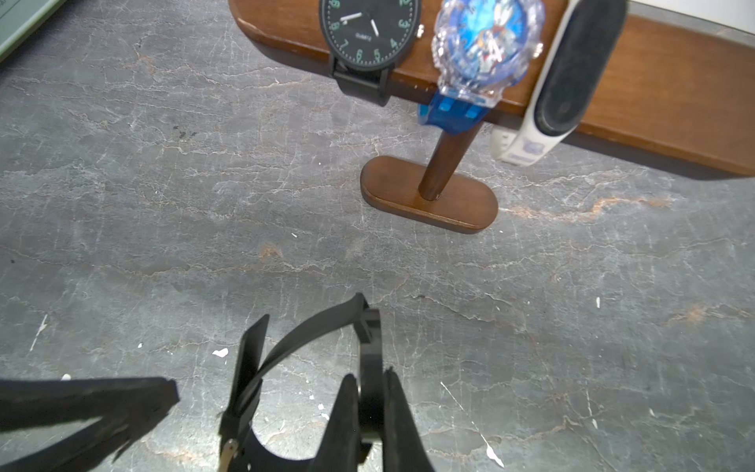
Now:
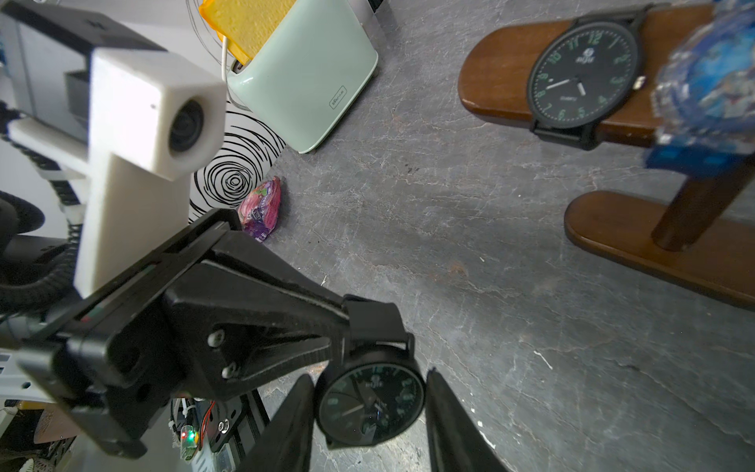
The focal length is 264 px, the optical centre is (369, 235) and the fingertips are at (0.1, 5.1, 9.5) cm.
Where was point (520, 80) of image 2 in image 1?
[309, 6]
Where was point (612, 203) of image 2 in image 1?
[392, 166]
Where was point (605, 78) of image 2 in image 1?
[394, 20]
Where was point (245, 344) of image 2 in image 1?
out of view
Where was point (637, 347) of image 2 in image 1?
[421, 280]
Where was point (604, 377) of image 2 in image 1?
[406, 311]
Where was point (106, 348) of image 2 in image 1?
out of view
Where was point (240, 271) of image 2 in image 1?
out of view
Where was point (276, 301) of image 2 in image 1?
out of view
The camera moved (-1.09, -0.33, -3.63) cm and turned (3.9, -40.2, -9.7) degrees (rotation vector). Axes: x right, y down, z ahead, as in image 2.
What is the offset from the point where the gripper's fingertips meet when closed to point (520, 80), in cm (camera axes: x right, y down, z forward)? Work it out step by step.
Match in image 1: (309, 6)
Lens distortion: small
Without the rotation = (309, 6) rotated by (-3.9, 40.2, 9.7) degrees = (548, 14)
Shift in y = 14 - 80 = -66 px
Pixels from centre = 14 - 235 = -221 px
Depth = (focal length * move down - pixels from centre * move ahead) / shift = (264 * (-0.33) - (-221) * (-3.63)) / (-66) = (-87.12 - 802.23) / (-66) = -889.35 / (-66) = 13.5 cm
Right of the camera ≈ 7.7 cm
Down from the camera ≈ -7.4 cm
From the fingertips = (right, down, depth) - fingertips = (7.7, -7.4, 13.5) - (0.1, 5.1, 9.5) = (7.6, -12.5, 4.0) cm
Between the fingers? no
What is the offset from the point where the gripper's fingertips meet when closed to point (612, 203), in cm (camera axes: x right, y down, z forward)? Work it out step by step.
Match in image 1: (392, 166)
Lens distortion: small
Without the rotation = (392, 166) rotated by (-3.9, 40.2, 9.7) degrees = (648, 188)
Shift in x = 648 - 612 = 36 px
Pixels from centre = 648 - 369 = 279 px
Depth = (focal length * move right - pixels from centre * move ahead) / shift = (264 * (-1.09) - 279 * (-3.63)) / 36 = (-287.76 - (-1012.77)) / 36 = 725.01 / 36 = 20.1 cm
Right of the camera ≈ 18.5 cm
Down from the camera ≈ -2.2 cm
From the fingertips = (right, down, depth) - fingertips = (18.5, -2.2, 20.1) - (0.1, 5.1, 9.5) = (18.4, -7.3, 10.6) cm
Between the fingers? no
